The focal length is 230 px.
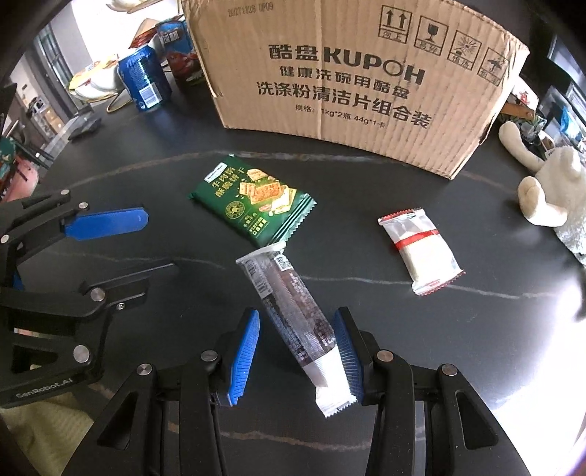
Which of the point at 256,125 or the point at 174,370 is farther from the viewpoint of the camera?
the point at 256,125

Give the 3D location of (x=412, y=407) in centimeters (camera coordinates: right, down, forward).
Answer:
(3.5, 4.6, 4.9)

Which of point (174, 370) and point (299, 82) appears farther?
point (299, 82)

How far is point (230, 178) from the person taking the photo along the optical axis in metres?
0.163

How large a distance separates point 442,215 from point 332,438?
0.182 m

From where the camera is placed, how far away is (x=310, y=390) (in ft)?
0.382

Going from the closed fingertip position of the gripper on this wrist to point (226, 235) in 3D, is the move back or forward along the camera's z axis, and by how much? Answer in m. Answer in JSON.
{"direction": "forward", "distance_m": 0.028}

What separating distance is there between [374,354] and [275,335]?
0.223ft

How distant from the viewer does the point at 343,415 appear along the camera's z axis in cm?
10.9

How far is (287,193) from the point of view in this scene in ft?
0.512

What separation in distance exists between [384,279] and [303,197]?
0.262 feet

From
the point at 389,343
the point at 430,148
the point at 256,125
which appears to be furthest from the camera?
the point at 256,125

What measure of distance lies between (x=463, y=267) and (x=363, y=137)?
0.132 meters

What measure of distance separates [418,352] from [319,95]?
19.2cm

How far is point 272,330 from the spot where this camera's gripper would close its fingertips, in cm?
2.0

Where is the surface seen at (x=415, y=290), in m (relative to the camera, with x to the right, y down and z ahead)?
(0.076, 0.025, 0.129)

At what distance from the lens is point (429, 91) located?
0.327 feet

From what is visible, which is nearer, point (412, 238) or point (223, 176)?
point (412, 238)

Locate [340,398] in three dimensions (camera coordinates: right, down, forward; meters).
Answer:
(0.024, 0.081, 0.104)

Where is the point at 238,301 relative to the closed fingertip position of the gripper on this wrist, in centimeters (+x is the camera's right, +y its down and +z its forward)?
(-3.8, -0.5, 1.0)

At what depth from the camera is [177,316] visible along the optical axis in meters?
0.137

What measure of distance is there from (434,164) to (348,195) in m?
0.086

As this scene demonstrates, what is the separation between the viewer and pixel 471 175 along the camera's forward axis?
0.170 metres

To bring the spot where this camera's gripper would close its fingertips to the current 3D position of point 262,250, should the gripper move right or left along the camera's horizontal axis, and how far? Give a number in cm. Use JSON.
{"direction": "left", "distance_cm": 2.2}

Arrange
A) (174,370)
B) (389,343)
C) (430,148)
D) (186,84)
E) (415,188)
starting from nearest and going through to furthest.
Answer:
(174,370) → (389,343) → (430,148) → (415,188) → (186,84)

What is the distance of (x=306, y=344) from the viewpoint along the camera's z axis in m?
0.114

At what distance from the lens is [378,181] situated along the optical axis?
169 mm
